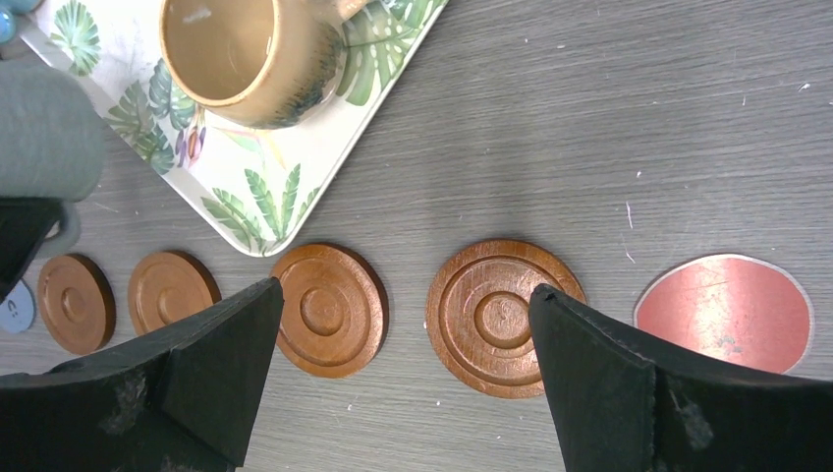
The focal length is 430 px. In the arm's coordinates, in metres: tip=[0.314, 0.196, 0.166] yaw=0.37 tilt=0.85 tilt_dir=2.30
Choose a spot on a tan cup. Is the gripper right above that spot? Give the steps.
Tan cup: at (252, 51)
Going straight down, the gripper lands at: (485, 250)
Offset right in the picture ≈ -0.159 m
Offset up in the picture ≈ 0.137 m
Picture right, in the arm's axes = (cos(yaw), sin(yaw)) = (cos(0.37), sin(0.37)) = (0.932, 0.362)
Picture up, in the arm's axes = (-sin(yaw), cos(yaw)) = (-0.362, 0.932)
Move = offset right × picture right + offset up × picture up = -0.159 × (0.932, 0.362) + 0.137 × (-0.362, 0.932) = (-0.198, 0.070) m
New position = tip + move = (0.314, 0.196) + (-0.198, 0.070) = (0.116, 0.266) m
Length of the move = √((-0.198)² + 0.070²) = 0.210 m
Lined up (within 0.02 m)? 0.210 ≥ 0.02, so no
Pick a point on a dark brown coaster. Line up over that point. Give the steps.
Dark brown coaster: at (487, 280)
Going straight down, the gripper lands at: (485, 250)
Offset right in the picture ≈ 0.002 m
Offset up in the picture ≈ -0.021 m
Picture right, in the arm's axes = (cos(yaw), sin(yaw)) = (cos(0.37), sin(0.37)) = (0.932, 0.362)
Picture up, in the arm's axes = (-sin(yaw), cos(yaw)) = (-0.362, 0.932)
Move = offset right × picture right + offset up × picture up = 0.002 × (0.932, 0.362) + (-0.021) × (-0.362, 0.932) = (0.009, -0.019) m
New position = tip + move = (0.314, 0.196) + (0.009, -0.019) = (0.323, 0.177) m
Length of the move = √(0.009² + (-0.019)²) = 0.021 m
Already lined up (within 0.02 m)? 0.021 ≥ 0.02, so no
